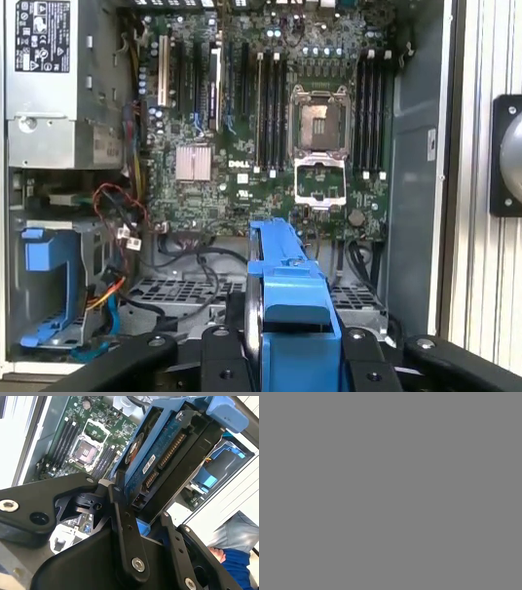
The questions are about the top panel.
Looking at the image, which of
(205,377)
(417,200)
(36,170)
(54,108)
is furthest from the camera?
(417,200)

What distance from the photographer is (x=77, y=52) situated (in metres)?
0.340

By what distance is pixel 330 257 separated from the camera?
521mm

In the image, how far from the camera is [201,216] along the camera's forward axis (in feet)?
1.634

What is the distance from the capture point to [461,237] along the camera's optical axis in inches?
20.93

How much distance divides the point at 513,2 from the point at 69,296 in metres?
0.651

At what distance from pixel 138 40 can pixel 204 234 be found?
0.839 ft

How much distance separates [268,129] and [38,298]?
326 millimetres

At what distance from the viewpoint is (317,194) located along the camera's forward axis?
0.496m

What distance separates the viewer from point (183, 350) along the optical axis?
11.0 cm

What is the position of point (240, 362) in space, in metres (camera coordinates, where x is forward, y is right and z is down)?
(0.096, -0.005, 0.041)

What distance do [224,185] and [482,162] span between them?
348mm

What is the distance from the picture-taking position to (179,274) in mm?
512

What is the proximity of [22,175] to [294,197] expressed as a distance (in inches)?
12.00

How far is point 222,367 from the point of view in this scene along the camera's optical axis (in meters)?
0.094

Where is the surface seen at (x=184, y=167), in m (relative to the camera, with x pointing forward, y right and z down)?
(0.486, -0.097, -0.036)

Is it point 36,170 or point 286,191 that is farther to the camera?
point 286,191

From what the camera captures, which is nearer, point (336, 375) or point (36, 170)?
point (336, 375)

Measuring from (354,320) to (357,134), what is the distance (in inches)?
8.79

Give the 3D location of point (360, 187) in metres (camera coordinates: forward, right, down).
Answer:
(0.499, 0.128, -0.011)

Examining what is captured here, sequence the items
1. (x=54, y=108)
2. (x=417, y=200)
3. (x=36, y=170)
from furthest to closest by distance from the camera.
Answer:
(x=417, y=200)
(x=36, y=170)
(x=54, y=108)

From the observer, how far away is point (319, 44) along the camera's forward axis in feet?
1.579

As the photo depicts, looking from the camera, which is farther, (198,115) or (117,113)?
(198,115)
